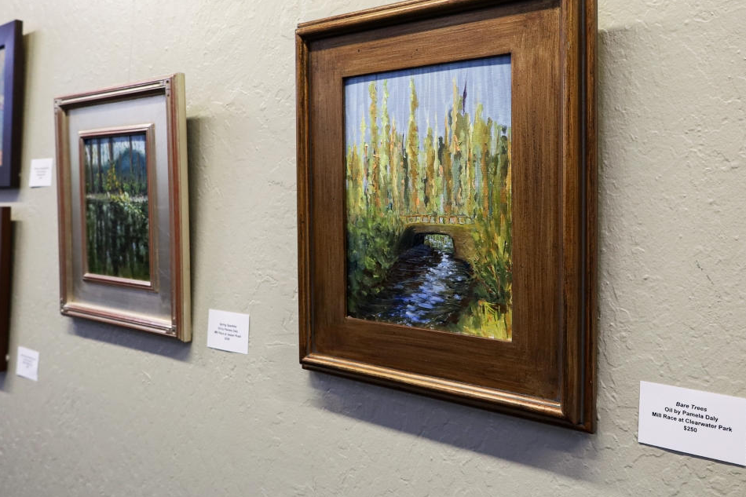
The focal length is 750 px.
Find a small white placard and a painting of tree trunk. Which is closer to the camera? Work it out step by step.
Small white placard: at (694, 422), depth: about 60.0 cm
Painting of tree trunk: at (431, 196), depth: about 70.7 cm
Compare the depths: 60.0 < 70.7
Answer: small white placard
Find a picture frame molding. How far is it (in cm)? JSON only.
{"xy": [566, 188], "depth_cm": 62.5}
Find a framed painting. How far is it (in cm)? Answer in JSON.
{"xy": [454, 197], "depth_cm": 69.4}
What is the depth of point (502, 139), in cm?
66.8
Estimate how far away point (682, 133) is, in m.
0.610
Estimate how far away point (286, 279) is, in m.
0.852
